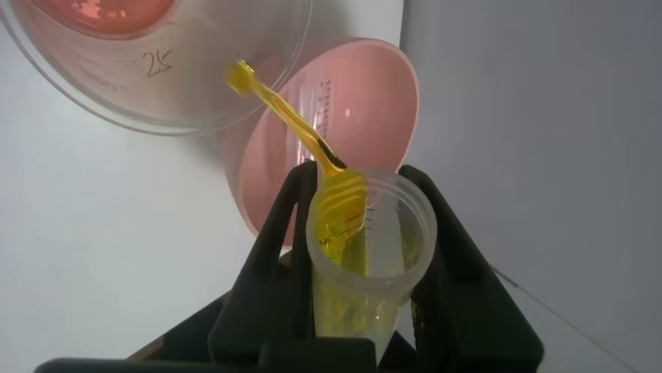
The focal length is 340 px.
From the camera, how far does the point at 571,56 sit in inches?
8.26

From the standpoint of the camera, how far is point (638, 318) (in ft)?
0.863

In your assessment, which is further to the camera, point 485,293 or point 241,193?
point 241,193

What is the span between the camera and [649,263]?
235mm

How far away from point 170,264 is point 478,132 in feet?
0.937

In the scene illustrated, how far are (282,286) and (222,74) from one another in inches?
7.02

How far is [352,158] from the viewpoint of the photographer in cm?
29.0

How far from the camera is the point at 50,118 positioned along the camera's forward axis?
0.169 meters

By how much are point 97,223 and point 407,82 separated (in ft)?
0.744

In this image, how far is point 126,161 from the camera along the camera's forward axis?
0.676ft

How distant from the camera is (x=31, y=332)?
22.8 cm

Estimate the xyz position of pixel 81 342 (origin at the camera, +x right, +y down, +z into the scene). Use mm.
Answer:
(-193, 119, 259)

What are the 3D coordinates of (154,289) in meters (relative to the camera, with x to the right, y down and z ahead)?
(-0.146, 0.083, 0.280)

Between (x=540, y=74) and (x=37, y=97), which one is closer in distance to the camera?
(x=37, y=97)

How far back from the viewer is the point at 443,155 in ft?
1.123

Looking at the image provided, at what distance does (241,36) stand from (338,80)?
7.5 cm

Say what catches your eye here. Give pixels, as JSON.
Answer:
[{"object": "thin yellow stream", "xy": [283, 112]}]

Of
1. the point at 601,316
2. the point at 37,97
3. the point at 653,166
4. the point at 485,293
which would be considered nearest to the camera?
the point at 485,293
